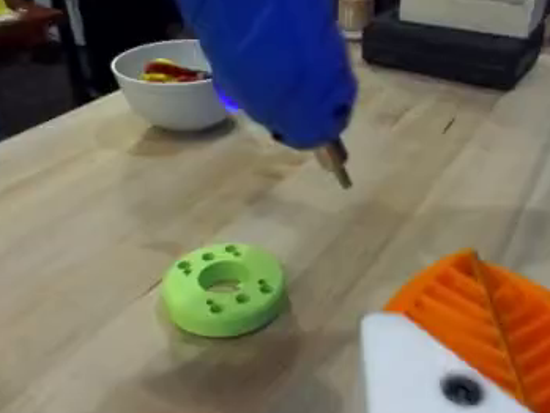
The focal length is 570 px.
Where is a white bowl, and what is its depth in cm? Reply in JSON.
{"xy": [172, 90], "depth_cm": 58.7}
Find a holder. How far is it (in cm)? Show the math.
Pixel: (224, 289)
Edges: (161, 290), (284, 290)
Size in pixels = 284 − 161 = 123 px
Physical size ≈ 8.7 cm
Distance = focal length × physical size ÷ size in pixels = 570 × 8.7 ÷ 123 = 40.3 cm
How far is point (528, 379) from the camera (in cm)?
12.6
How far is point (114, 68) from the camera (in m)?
0.624
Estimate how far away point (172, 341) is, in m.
0.394
